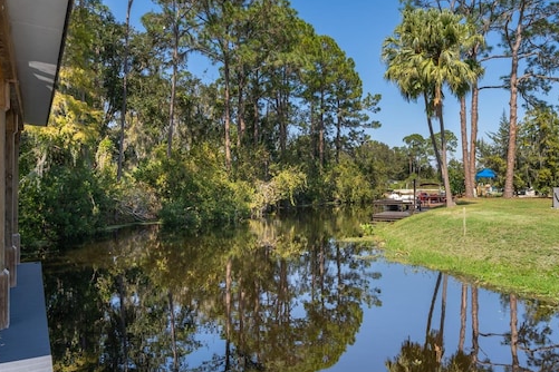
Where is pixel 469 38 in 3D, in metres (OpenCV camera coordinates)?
(7.41, -5.77, 16.50)

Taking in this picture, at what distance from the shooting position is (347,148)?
42848 millimetres

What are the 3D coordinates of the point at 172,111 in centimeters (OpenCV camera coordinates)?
(-567, -393, 2259)

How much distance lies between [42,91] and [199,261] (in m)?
6.13

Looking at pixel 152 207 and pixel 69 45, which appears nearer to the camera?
pixel 69 45

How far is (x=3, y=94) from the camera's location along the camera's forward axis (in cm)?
438

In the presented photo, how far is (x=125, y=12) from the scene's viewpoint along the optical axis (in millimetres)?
20935

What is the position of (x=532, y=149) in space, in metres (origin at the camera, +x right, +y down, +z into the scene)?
(19.49, -2.79, 32.30)

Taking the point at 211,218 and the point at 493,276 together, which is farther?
the point at 211,218

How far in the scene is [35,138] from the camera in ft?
51.0

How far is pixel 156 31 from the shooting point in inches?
940

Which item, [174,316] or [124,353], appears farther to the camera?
[174,316]

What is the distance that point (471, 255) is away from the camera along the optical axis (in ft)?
32.5

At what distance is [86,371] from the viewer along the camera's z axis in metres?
4.59

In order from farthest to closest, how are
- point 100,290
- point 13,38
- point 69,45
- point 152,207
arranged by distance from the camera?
point 152,207, point 69,45, point 100,290, point 13,38

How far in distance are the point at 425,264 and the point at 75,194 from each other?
11.5 m

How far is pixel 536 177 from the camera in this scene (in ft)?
99.2

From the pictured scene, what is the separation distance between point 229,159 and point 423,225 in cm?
1348

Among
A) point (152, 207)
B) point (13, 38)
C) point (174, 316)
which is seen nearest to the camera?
point (13, 38)

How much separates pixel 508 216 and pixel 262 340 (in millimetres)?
10451

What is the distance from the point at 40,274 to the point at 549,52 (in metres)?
26.4

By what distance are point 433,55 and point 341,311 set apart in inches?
523

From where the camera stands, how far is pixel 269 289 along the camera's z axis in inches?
326
